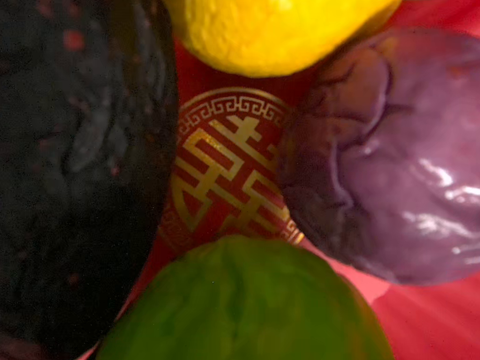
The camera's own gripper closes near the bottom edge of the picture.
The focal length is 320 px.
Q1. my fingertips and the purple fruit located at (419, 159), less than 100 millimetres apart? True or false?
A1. True.

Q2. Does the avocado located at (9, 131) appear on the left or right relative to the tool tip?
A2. Left.

